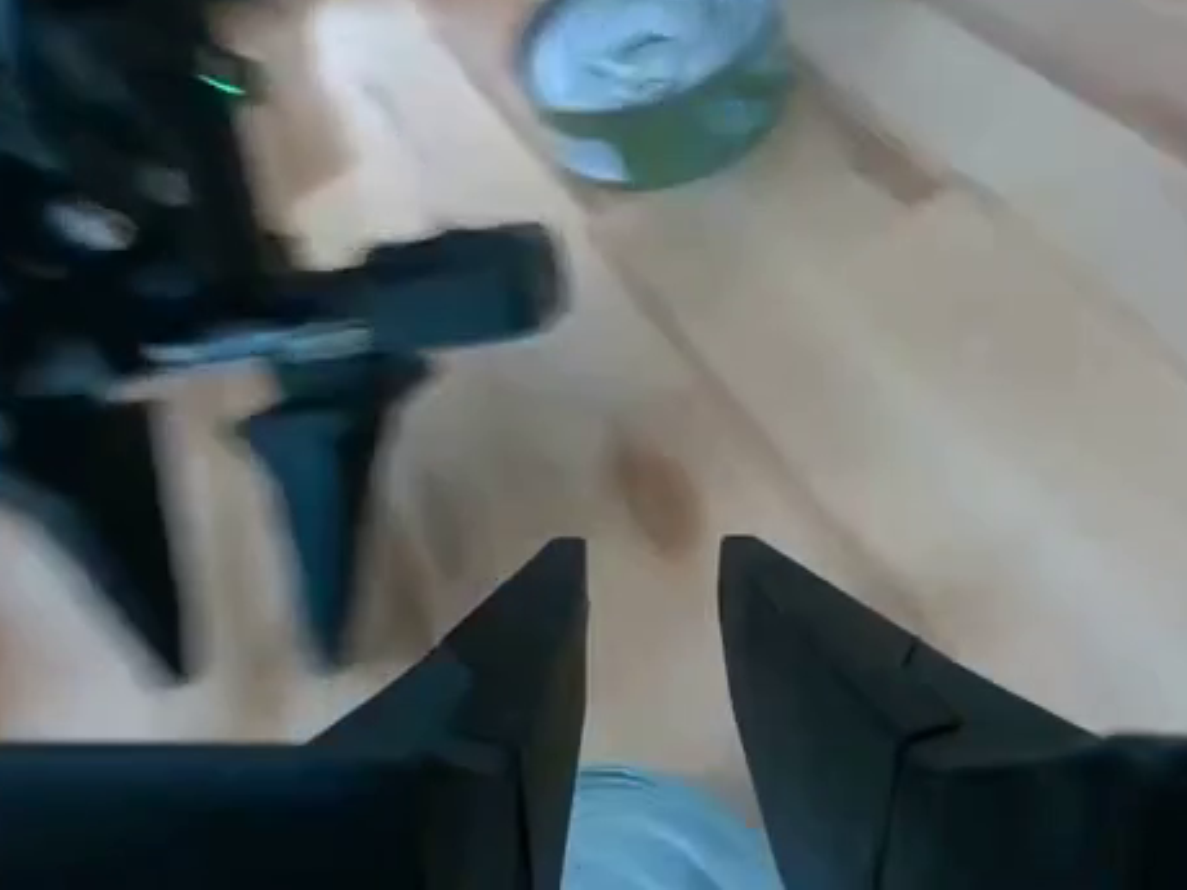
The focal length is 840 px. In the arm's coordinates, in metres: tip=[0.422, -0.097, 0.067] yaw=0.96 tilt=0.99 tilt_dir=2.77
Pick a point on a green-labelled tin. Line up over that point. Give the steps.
Green-labelled tin: pixel (651, 55)
Going straight down, the gripper lands at: (768, 726)
Offset right in the image ≈ -0.004 m
Offset up in the image ≈ 0.182 m
Image right, in the arm's axes = (cos(yaw), sin(yaw)) = (cos(0.96), sin(0.96)) = (0.574, 0.819)
Image up, in the arm's axes = (-sin(yaw), cos(yaw)) = (-0.819, 0.574)
Move = offset right · image right + offset up · image up = -0.004 · (0.574, 0.819) + 0.182 · (-0.819, 0.574) = (-0.151, 0.101) m
New position = tip + move = (0.422, -0.097) + (-0.151, 0.101) = (0.271, 0.004) m
Length of the move = √((-0.151)² + 0.101²) = 0.182 m
Lined up before moving (within 0.02 m)? 0.182 ≥ 0.02, so no
